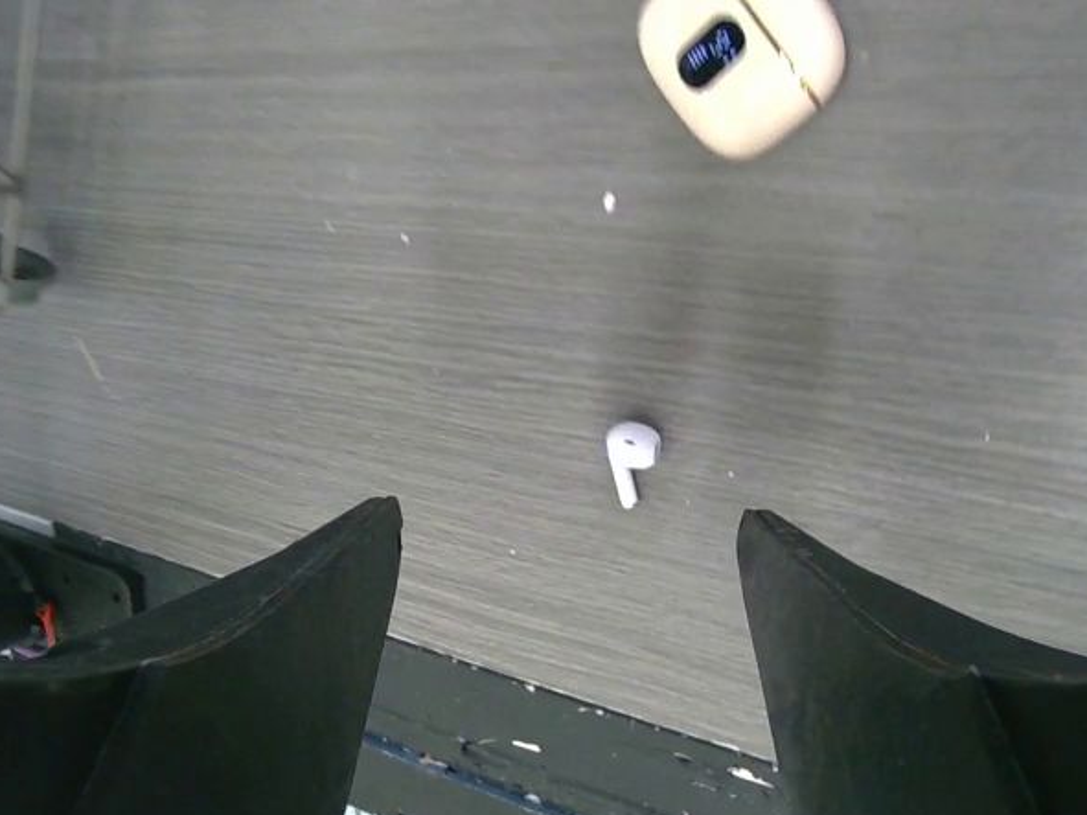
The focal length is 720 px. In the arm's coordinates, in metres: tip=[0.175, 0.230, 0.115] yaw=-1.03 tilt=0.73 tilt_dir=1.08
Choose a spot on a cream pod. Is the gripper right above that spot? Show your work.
Cream pod: pixel (747, 68)
Going straight down, the gripper lands at: (699, 424)
Offset right in the picture: about 0.015 m
Offset up in the picture: about 0.102 m
Picture right, in the arm's axes = (cos(yaw), sin(yaw)) = (cos(-1.03), sin(-1.03)) = (0.515, -0.857)
Picture up, in the arm's axes = (-sin(yaw), cos(yaw)) = (0.857, 0.515)
Move = offset right * picture right + offset up * picture up = 0.015 * (0.515, -0.857) + 0.102 * (0.857, 0.515) = (0.095, 0.040) m
New position = tip + move = (0.175, 0.230) + (0.095, 0.040) = (0.270, 0.270) m
Distance to move = sqrt(0.095^2 + 0.040^2) = 0.103 m
Lined up (within 0.02 m)? 0.103 >= 0.02, so no
